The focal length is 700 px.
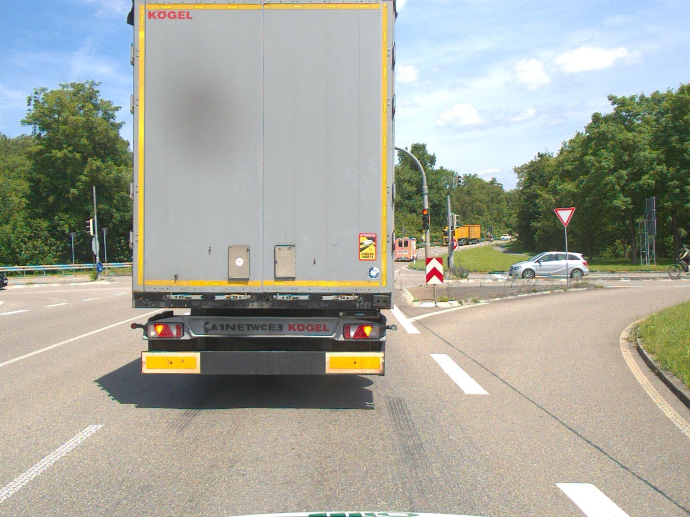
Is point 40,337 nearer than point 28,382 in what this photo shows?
No

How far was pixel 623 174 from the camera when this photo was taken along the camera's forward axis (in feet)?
166

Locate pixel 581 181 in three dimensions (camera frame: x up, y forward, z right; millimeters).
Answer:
(5702, 54361, 18339)

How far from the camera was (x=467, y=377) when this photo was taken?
28.5ft

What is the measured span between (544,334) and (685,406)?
6412 millimetres

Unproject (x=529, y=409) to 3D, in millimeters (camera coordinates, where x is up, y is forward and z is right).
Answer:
(-1429, 6946, 1828)

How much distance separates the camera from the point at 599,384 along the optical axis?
27.4 feet

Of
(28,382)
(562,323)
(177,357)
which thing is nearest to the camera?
(177,357)

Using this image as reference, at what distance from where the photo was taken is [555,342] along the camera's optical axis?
12220 millimetres

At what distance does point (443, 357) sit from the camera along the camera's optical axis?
34.0 feet

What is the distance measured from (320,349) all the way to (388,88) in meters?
2.64

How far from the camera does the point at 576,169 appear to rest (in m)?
54.9

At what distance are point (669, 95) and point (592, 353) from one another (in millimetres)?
46899

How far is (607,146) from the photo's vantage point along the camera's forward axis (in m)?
52.0

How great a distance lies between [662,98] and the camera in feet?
187

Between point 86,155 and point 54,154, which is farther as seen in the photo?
point 86,155

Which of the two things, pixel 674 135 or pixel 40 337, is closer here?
pixel 40 337

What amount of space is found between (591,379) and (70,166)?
171 ft

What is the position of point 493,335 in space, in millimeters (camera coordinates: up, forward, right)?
(-1387, 13146, 2786)

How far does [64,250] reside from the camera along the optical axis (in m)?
54.5

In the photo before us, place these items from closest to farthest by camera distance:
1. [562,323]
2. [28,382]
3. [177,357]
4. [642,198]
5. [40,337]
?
[177,357], [28,382], [40,337], [562,323], [642,198]

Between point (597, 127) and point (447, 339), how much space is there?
45.6m

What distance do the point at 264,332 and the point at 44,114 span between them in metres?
52.1
